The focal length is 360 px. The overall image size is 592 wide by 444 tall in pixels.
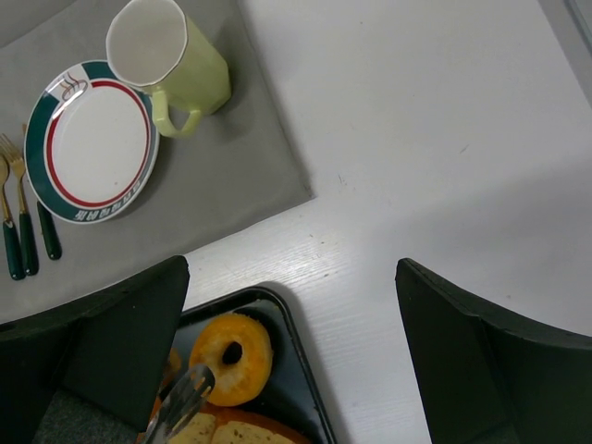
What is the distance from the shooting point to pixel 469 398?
0.275 feet

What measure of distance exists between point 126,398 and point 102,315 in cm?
2.9

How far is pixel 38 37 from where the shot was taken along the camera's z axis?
479mm

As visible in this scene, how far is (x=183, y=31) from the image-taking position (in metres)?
0.32

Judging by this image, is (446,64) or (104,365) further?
(446,64)

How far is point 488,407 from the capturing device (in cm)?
7.5

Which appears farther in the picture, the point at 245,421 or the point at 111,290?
the point at 245,421

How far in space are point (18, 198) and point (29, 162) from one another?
6.3 cm

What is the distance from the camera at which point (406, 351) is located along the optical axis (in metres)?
0.35

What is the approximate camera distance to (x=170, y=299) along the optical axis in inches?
5.12

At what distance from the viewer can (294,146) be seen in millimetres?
394

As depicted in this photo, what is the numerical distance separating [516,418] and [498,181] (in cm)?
31.5

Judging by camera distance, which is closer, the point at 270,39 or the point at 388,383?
the point at 388,383

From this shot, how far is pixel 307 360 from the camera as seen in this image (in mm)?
379

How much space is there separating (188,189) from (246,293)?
13.8 centimetres

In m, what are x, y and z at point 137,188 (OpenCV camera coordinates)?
(-0.190, -0.035, 0.412)

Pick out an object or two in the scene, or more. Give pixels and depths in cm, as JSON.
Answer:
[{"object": "plate", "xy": [92, 139], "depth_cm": 45.2}, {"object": "table", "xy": [416, 139], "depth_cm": 36.1}, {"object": "forks", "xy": [14, 231], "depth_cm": 48.1}, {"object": "mug", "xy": [171, 65], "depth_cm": 32.6}, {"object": "grey mat", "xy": [231, 176], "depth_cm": 40.1}]

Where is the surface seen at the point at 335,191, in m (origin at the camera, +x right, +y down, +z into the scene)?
(0.032, -0.029, 0.380)
